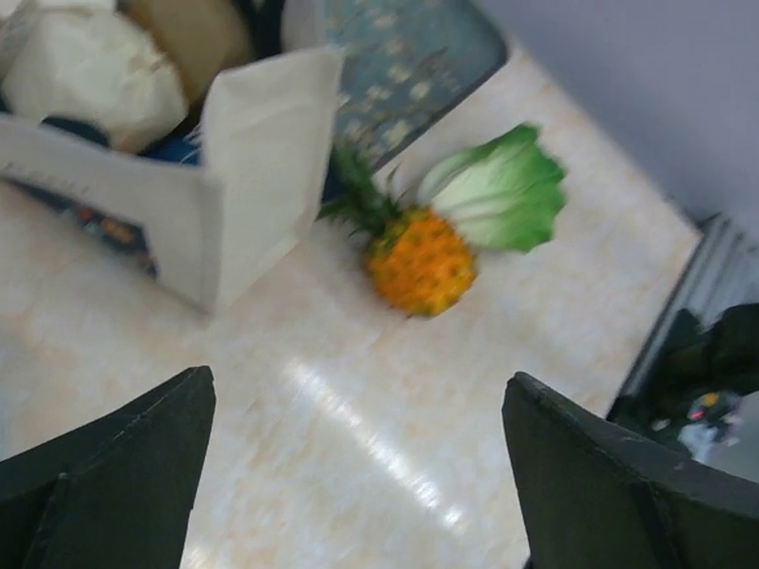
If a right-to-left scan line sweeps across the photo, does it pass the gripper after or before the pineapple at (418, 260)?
after
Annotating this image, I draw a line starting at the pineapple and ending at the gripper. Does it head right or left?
left
